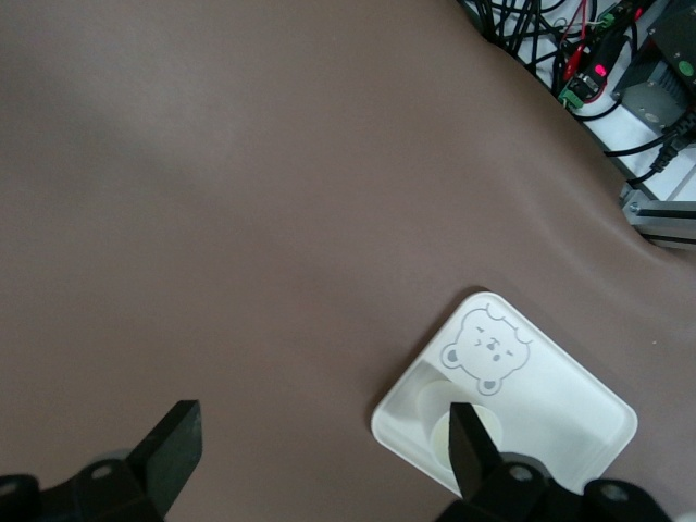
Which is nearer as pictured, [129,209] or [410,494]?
[129,209]

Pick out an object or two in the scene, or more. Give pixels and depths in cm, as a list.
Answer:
- tray (566, 419): 53.4 cm

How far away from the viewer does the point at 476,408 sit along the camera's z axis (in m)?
0.419

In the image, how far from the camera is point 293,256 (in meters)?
0.455

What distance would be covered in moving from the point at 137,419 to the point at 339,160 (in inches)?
14.02

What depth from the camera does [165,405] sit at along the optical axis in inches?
18.06

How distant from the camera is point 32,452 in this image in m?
0.445

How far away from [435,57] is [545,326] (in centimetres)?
33.9

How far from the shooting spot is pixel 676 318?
54.3cm

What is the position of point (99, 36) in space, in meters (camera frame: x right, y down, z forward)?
(-0.239, -0.217, 0.396)

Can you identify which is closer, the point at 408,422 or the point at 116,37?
the point at 116,37

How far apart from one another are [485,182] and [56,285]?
1.537 ft

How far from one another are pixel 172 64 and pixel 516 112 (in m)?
0.365

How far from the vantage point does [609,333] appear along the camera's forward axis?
530 millimetres

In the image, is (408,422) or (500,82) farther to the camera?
(408,422)

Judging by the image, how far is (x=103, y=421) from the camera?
451 mm

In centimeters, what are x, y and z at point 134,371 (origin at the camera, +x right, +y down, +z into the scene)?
(-23.2, 11.3, 44.8)

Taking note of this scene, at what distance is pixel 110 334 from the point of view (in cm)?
43.8
